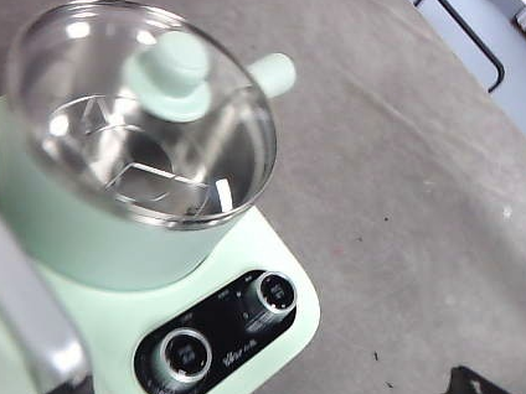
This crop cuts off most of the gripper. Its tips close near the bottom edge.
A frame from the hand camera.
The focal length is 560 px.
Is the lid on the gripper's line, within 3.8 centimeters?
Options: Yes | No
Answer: No
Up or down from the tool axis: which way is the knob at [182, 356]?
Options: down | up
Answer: down
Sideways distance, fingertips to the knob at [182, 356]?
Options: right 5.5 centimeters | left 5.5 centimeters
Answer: left 5.5 centimeters
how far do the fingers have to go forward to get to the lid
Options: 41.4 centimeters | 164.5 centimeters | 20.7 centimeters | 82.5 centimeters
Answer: 20.7 centimeters
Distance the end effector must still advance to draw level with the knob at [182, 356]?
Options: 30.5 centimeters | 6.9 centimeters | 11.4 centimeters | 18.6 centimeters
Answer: 18.6 centimeters
